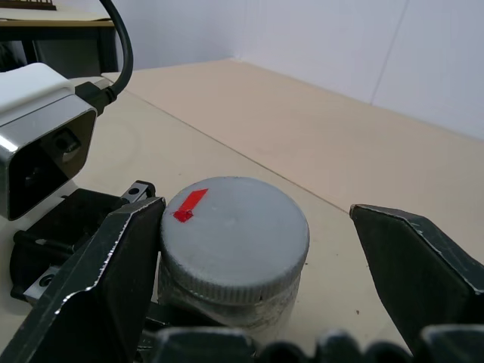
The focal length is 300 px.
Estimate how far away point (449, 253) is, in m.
0.063
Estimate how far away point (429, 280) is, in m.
0.065
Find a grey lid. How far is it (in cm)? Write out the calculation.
Position in the image: (239, 251)
Edges: (162, 240), (308, 240)
Apparent span = 308 - 162 = 146 px
Actual span: about 4.4 cm
Distance = focal length * actual span / apparent span = 300 * 4.4 / 146 = 9.0 cm
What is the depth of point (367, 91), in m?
0.610
